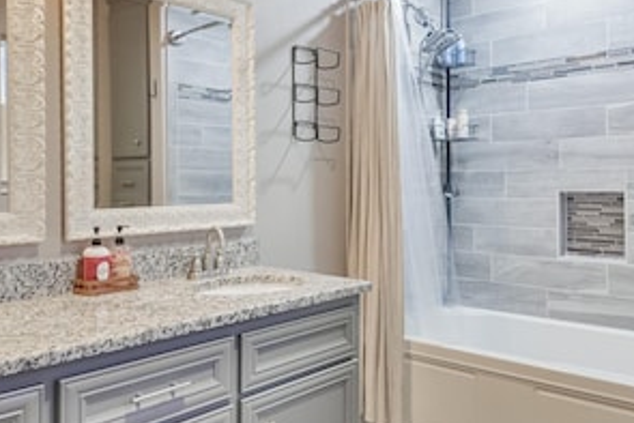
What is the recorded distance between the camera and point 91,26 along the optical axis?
1.99 m

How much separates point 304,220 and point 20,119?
1.28 metres

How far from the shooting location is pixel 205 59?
2.36m

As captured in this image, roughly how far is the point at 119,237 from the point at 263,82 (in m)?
0.91

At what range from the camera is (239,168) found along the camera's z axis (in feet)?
8.12

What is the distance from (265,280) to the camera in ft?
7.56

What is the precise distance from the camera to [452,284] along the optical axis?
352 centimetres

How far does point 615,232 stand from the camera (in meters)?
3.00

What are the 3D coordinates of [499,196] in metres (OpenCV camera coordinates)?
(1.02, -0.09, 3.38)

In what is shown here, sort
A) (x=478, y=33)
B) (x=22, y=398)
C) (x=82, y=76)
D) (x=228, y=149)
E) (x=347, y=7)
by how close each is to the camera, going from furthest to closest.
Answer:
(x=478, y=33) → (x=347, y=7) → (x=228, y=149) → (x=82, y=76) → (x=22, y=398)

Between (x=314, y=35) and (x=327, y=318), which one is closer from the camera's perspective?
(x=327, y=318)

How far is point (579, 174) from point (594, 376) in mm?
1198

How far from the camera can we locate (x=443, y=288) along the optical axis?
3.39 m

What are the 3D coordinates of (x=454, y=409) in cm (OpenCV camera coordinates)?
(60, 85, 267)

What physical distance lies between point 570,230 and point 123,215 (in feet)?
7.31

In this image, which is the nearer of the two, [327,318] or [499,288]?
[327,318]

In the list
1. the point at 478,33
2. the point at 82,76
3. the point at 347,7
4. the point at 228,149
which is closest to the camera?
the point at 82,76

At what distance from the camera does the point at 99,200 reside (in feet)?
6.74

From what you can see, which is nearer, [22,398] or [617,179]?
[22,398]

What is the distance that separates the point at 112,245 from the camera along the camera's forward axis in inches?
81.7

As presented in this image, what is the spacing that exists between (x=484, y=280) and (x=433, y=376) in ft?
2.96

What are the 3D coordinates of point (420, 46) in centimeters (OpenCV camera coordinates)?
(56, -89, 325)

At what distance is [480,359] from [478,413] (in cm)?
23
